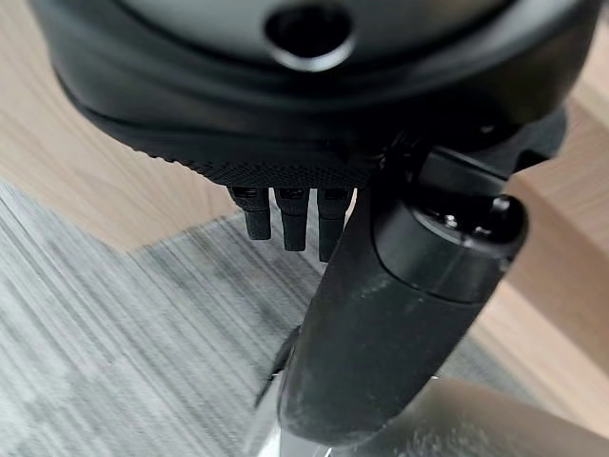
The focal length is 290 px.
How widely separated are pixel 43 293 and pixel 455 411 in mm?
720

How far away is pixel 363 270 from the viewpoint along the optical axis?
0.07m

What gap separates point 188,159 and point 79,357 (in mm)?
647

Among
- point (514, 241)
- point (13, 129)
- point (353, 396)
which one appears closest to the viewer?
point (514, 241)

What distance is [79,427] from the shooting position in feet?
1.61

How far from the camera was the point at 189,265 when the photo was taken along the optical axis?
1.911ft

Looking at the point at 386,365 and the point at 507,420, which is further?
the point at 507,420

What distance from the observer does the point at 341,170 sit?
71mm

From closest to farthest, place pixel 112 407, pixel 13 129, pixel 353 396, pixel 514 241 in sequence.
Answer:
pixel 514 241 → pixel 353 396 → pixel 13 129 → pixel 112 407

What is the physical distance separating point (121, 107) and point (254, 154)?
2.5cm

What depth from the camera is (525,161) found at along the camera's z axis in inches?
2.41

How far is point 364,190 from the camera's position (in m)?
0.07

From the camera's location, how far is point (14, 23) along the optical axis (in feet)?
0.62

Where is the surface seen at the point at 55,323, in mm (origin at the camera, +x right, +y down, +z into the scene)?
(-481, 154, 528)

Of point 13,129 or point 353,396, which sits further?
point 13,129

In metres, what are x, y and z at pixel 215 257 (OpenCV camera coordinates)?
(-0.210, 0.037, 0.593)

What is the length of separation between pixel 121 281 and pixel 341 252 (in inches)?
24.70

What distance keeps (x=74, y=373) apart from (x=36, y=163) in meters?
0.41

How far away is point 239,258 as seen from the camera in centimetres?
59.8

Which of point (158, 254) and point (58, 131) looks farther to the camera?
point (158, 254)

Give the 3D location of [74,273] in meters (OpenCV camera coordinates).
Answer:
(-0.466, 0.066, 0.554)

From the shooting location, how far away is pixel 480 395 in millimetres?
86
